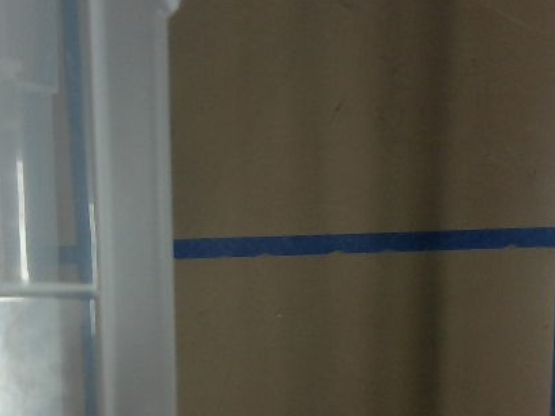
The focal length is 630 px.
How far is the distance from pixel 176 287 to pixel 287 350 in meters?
0.064

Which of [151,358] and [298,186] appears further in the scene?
[298,186]

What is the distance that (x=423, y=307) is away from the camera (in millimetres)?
320

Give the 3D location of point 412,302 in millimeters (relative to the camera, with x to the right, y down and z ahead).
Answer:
(67, 47, 320)

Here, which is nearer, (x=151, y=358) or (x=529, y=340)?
(x=151, y=358)

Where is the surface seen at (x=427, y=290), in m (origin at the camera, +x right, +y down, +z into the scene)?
(0.074, 0.041, 0.320)

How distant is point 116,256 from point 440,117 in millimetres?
203

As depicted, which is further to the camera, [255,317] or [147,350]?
[255,317]

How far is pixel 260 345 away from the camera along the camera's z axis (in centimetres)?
31.6

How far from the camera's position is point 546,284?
32.4cm

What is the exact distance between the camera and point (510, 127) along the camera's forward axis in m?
0.313

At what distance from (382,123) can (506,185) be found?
0.225 feet

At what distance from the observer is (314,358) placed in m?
0.319

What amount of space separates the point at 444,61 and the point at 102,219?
0.208 m

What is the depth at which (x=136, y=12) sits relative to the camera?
0.500 feet

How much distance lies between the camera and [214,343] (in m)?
0.314

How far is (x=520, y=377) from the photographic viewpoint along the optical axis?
329 mm

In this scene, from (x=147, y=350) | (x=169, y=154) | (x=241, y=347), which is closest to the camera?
(x=147, y=350)

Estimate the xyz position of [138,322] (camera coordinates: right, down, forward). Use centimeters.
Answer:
(-3.5, 2.9, 15.5)

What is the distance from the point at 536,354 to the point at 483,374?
0.028 metres

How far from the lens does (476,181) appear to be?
31.5 cm

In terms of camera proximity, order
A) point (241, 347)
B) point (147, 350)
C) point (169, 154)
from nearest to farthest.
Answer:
point (147, 350)
point (169, 154)
point (241, 347)

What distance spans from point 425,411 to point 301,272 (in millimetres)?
97
